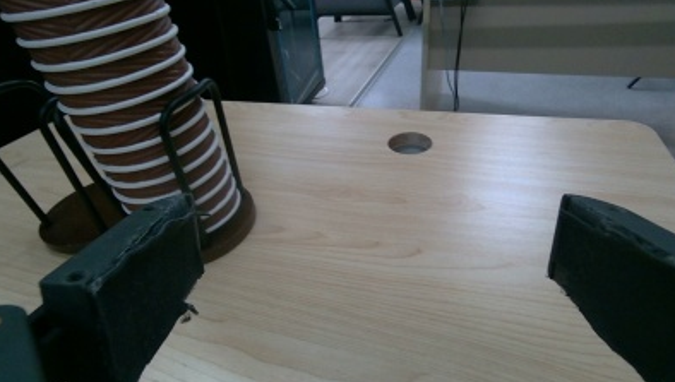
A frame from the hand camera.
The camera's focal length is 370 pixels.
Question: For this image, determine the depth of the point at (290, 53). Use m.
Answer: Roughly 1.76 m.

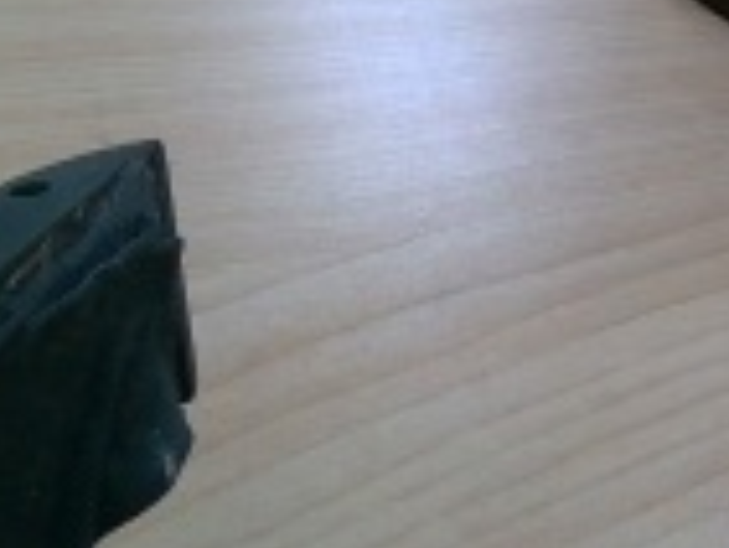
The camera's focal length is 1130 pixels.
Question: For this image, determine the depth of the point at (488, 7). Use m.
Answer: Roughly 0.24 m.

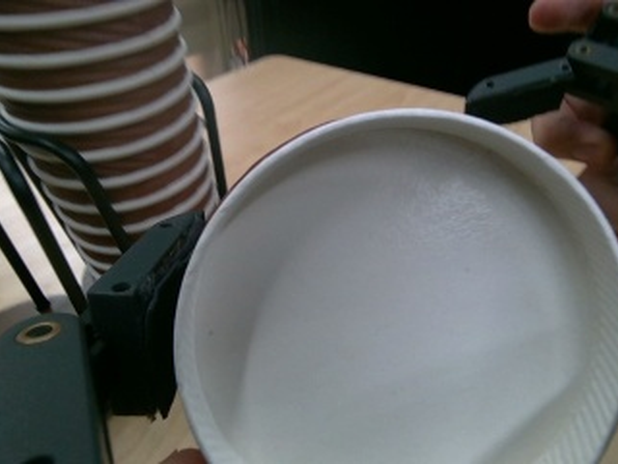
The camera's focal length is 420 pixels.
Question: For this image, determine the depth of the point at (306, 80). Use m.
Answer: Roughly 0.59 m.

